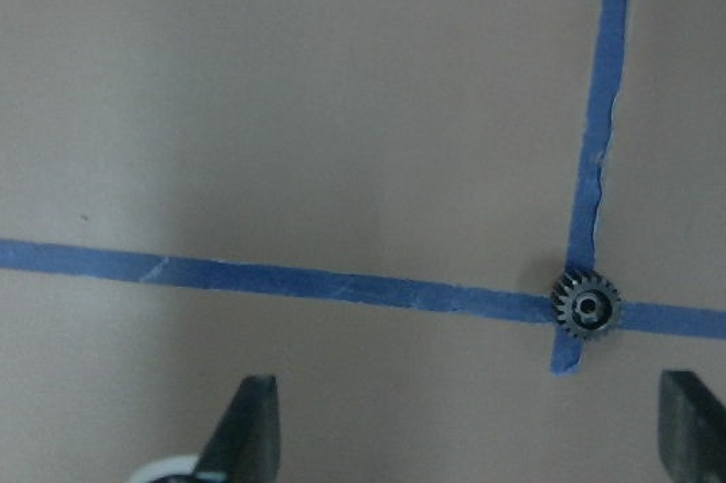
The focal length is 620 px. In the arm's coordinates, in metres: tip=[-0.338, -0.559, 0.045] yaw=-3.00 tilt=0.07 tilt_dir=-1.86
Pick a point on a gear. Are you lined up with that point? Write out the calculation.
Gear: pixel (585, 307)
Where the gripper would land: (449, 325)
Error right in the image ≈ 0.044 m
Error up in the image ≈ 0.006 m
Image right, in the arm's axes = (cos(yaw), sin(yaw)) = (cos(-3.00), sin(-3.00)) = (-0.990, -0.141)
Image up, in the arm's axes = (-sin(yaw), cos(yaw)) = (0.141, -0.990)
Move = error right × image right + error up × image up = 0.044 × (-0.990, -0.141) + 0.006 × (0.141, -0.990) = (-0.043, -0.012) m
Goal = tip + move = (-0.338, -0.559) + (-0.043, -0.012) = (-0.381, -0.571) m
Length of the move = √((-0.043)² + (-0.012)²) = 0.045 m
Lined up (within 0.02 m)? 0.045 ≥ 0.02, so no
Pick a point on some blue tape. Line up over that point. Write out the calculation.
Blue tape: pixel (610, 41)
Where the gripper would land: (449, 325)
Error right in the image ≈ 0.055 m
Error up in the image ≈ 0.093 m
Image right, in the arm's axes = (cos(yaw), sin(yaw)) = (cos(-3.00), sin(-3.00)) = (-0.990, -0.141)
Image up, in the arm's axes = (-sin(yaw), cos(yaw)) = (0.141, -0.990)
Move = error right × image right + error up × image up = 0.055 × (-0.990, -0.141) + 0.093 × (0.141, -0.990) = (-0.041, -0.100) m
Goal = tip + move = (-0.338, -0.559) + (-0.041, -0.100) = (-0.379, -0.659) m
Length of the move = √((-0.041)² + (-0.100)²) = 0.108 m
Lined up to begin with (within 0.02 m)? 0.108 ≥ 0.02, so no
